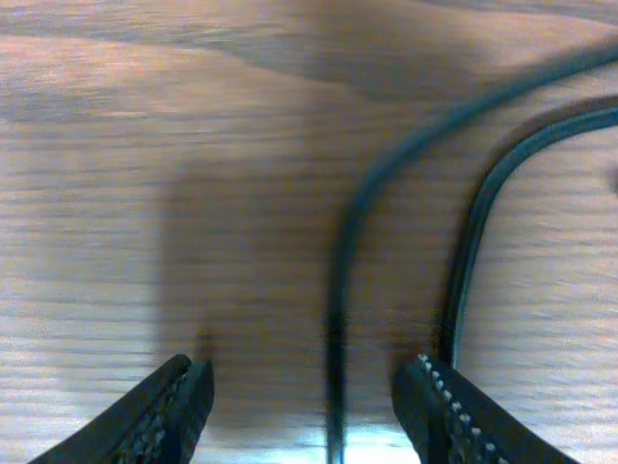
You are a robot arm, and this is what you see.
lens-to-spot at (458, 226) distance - 10 centimetres
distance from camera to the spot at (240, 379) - 10 centimetres
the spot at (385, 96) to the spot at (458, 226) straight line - 3 centimetres
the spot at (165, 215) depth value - 10 centimetres
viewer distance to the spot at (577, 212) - 10 centimetres
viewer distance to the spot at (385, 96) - 10 centimetres
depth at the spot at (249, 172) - 10 centimetres
